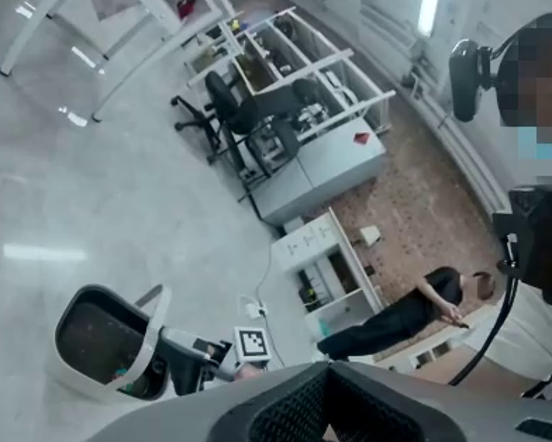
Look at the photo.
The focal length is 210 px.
From the camera's point of view, is the spot at (379, 80) or the spot at (418, 92) farther away?
The spot at (379, 80) is further.
Estimate the distance from the camera to the spot at (330, 314). No need to be exact.
1.9 m, roughly.
Do you think the spot at (342, 175) or the spot at (324, 206) is closer to the camera?
Looks like the spot at (342, 175).
What distance separates the spot at (433, 228) from the camera? No need to be exact.
Close to 2.0 m.
